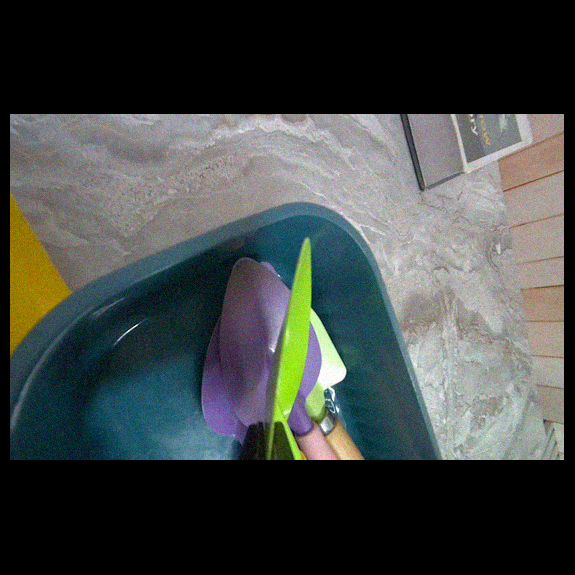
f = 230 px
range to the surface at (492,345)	0.391 m
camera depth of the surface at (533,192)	0.478 m
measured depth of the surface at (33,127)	0.103 m
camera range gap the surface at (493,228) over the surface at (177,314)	0.297 m
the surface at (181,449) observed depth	0.122 m
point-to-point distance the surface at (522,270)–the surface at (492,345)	0.225 m
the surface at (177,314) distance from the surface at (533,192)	0.638 m
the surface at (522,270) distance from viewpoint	0.515 m
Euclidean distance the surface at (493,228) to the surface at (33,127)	0.561 m
